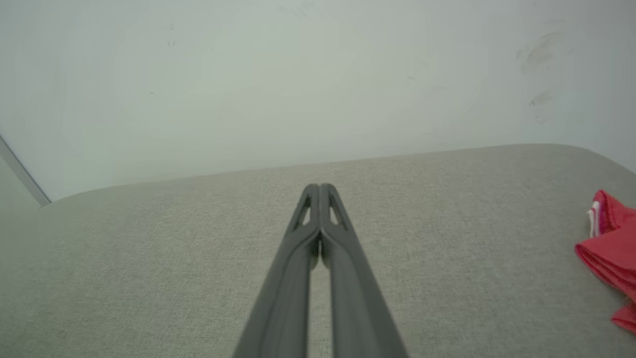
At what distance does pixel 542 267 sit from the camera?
21.5cm

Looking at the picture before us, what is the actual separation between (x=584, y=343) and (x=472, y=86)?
1.584ft

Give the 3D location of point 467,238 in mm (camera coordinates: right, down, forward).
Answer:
(147, 59, 253)

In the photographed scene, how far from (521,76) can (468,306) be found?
0.511 m

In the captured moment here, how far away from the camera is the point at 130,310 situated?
0.813ft

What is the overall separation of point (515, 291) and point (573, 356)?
0.168ft

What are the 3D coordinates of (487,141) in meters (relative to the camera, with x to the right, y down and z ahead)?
(0.377, -0.084, 0.570)

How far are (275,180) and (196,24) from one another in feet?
1.243

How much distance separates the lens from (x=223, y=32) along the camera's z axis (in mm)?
523

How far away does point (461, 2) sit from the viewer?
0.450 meters

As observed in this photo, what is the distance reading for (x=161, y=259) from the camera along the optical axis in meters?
0.302

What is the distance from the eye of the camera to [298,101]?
0.576 m

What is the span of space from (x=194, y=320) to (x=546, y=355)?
26.9cm

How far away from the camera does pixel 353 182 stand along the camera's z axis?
0.381 m

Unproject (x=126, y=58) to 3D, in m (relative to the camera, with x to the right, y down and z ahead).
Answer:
(-0.439, -0.277, 0.575)

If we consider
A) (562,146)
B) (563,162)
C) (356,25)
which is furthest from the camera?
(356,25)

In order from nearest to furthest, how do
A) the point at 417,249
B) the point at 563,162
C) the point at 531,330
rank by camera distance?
the point at 531,330
the point at 417,249
the point at 563,162

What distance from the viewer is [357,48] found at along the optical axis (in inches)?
20.03

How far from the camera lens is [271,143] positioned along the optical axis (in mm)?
636

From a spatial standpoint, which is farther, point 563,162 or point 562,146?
point 562,146

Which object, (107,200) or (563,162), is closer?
(563,162)

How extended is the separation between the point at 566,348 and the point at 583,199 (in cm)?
19.3

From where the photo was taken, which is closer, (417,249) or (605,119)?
(417,249)
